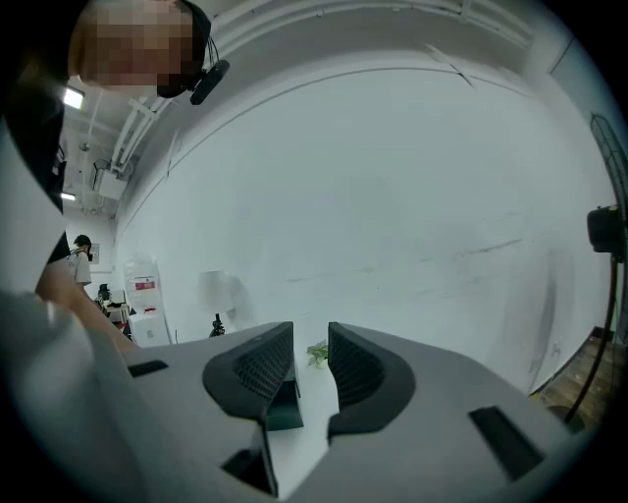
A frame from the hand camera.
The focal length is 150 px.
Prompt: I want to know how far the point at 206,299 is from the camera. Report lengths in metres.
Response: The camera is 0.539 metres from the point at 206,299.

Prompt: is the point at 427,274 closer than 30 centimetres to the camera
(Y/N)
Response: N

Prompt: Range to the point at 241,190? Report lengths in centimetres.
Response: 67.6 centimetres from the camera.

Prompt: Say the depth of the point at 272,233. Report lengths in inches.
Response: That's 23.7 inches.

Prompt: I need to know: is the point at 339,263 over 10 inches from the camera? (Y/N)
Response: Y

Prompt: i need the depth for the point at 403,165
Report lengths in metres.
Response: Roughly 0.468 metres from the viewpoint.

